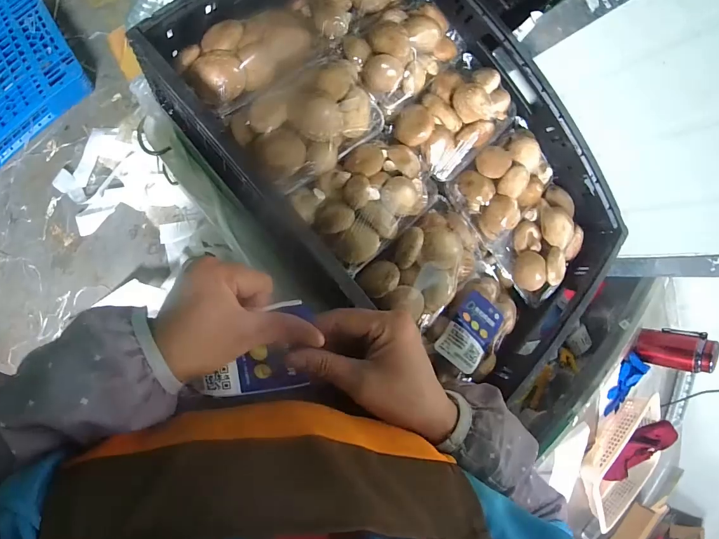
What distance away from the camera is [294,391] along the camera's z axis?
26.3cm

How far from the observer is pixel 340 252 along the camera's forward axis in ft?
1.397

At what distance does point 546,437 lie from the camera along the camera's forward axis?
64.1 cm

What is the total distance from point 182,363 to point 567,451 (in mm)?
768

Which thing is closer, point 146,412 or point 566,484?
point 146,412

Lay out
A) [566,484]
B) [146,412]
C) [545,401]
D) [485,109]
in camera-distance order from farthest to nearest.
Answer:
1. [545,401]
2. [566,484]
3. [485,109]
4. [146,412]

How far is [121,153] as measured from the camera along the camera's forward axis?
41.17 inches

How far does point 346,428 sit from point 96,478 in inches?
5.79

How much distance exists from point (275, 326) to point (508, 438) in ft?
0.637

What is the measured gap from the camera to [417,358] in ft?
0.846

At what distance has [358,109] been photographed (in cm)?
41.2

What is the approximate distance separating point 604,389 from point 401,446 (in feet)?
2.420

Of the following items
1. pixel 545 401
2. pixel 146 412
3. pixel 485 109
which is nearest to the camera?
pixel 146 412

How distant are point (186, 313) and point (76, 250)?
113.8 centimetres

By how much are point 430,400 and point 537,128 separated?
445 millimetres

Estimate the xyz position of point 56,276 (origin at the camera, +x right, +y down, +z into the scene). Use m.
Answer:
(-0.983, 0.042, 1.004)

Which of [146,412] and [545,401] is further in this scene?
[545,401]

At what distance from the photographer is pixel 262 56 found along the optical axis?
39.0 centimetres

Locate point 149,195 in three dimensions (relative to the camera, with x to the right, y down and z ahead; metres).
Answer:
(-0.667, -0.235, 1.104)

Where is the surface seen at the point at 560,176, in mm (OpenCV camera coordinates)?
(321, -134, 543)

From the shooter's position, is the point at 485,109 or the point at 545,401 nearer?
the point at 485,109

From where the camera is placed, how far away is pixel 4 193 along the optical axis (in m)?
0.910

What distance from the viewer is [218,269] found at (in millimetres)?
229
